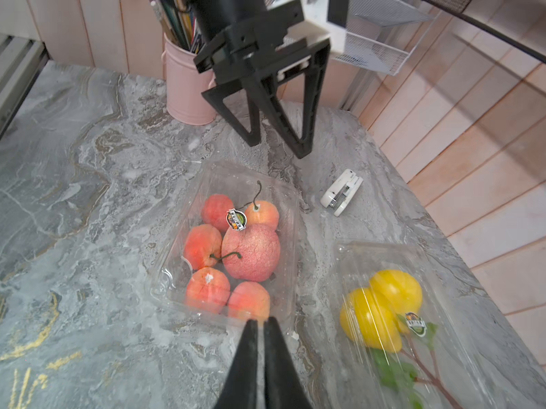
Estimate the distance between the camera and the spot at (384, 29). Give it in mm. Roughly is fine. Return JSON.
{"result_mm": 505}

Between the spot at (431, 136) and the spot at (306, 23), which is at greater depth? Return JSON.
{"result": "spot at (431, 136)"}

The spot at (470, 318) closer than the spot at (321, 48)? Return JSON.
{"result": false}

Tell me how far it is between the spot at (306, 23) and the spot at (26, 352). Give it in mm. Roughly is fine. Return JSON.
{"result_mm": 334}

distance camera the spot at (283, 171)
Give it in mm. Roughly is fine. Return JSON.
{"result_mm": 428}

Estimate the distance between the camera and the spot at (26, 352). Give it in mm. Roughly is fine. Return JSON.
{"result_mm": 182}

